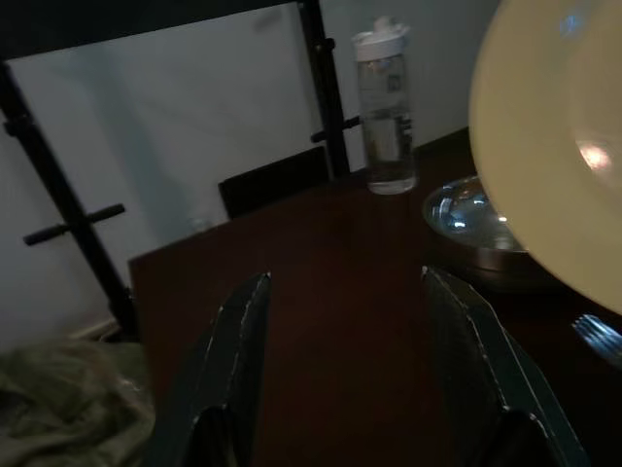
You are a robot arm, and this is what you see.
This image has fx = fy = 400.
How far does the spot at (140, 406) lie from the point of view of this shot, in centimetres? Format: JSON
Answer:
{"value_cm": 68.6}
The spot at (125, 353) or the spot at (142, 339): which one is nearer the camera? Format: JSON
Answer:
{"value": "spot at (142, 339)"}
What is the depth value of the spot at (542, 233), in centimetres? Format: JSON
Answer:
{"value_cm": 21.6}
